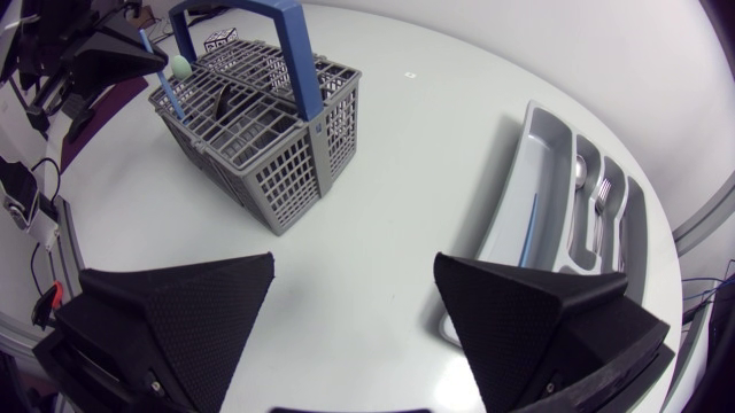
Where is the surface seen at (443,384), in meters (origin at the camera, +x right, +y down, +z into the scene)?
(0.081, 0.178, 0.185)

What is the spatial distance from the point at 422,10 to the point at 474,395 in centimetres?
77.5

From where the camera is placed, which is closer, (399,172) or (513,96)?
(399,172)

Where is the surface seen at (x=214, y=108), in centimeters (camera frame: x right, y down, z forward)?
(-12.8, -7.6, 20.0)

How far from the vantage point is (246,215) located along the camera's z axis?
280 mm

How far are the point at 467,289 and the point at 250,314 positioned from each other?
0.073 metres

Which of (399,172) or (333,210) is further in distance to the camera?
(399,172)

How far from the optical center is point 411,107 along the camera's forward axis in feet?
1.247

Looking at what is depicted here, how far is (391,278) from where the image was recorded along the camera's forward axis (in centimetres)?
24.5

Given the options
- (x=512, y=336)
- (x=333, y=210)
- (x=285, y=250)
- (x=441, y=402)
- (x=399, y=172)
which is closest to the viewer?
(x=512, y=336)

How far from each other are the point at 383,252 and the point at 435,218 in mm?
72

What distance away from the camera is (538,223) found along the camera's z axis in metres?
0.271

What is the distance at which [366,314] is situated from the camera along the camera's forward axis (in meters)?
0.225

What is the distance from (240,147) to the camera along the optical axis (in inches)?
7.03

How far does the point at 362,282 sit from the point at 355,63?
39.1 cm

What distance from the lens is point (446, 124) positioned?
0.362 meters

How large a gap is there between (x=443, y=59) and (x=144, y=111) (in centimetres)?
65.4

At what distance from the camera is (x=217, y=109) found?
0.645ft

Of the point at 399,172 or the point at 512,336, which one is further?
the point at 399,172

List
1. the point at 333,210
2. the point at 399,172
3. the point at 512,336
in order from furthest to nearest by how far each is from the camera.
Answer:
the point at 399,172 > the point at 333,210 > the point at 512,336

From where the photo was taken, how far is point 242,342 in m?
0.071

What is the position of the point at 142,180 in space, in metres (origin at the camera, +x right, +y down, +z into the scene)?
(-0.335, -0.020, 0.308)

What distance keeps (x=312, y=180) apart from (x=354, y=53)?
350 millimetres
